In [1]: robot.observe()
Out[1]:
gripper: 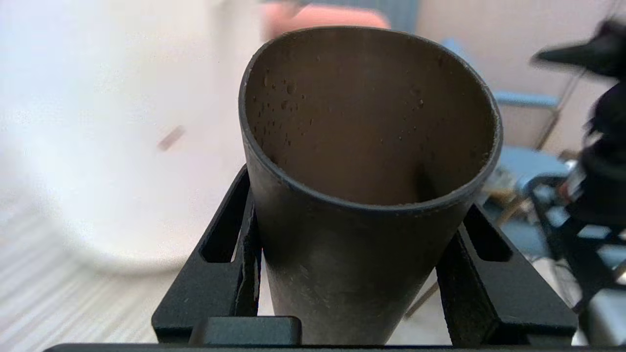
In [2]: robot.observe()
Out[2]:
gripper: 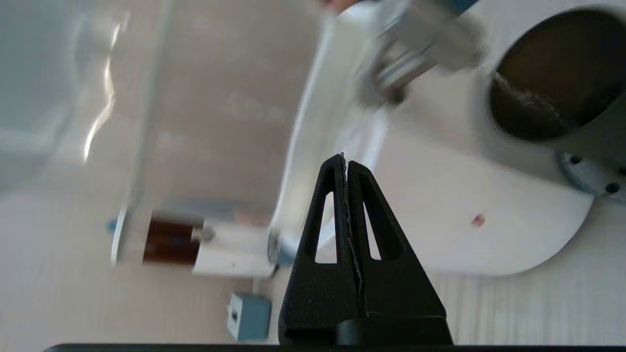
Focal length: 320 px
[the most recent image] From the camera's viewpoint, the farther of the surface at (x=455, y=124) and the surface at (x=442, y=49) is the surface at (x=455, y=124).
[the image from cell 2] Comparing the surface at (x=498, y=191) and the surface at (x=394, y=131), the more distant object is the surface at (x=498, y=191).
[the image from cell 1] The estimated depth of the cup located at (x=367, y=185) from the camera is 15.1 centimetres.
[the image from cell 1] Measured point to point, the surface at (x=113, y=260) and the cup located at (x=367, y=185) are 28.4 centimetres apart.
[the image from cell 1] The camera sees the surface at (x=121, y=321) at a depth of 26.1 centimetres.
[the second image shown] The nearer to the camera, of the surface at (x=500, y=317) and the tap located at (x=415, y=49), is the tap located at (x=415, y=49).
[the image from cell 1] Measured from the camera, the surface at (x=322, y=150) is 13.7 centimetres away.
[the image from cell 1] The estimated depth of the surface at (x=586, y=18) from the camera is 95.5 centimetres.
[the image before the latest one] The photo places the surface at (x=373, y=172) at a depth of 14.0 centimetres.
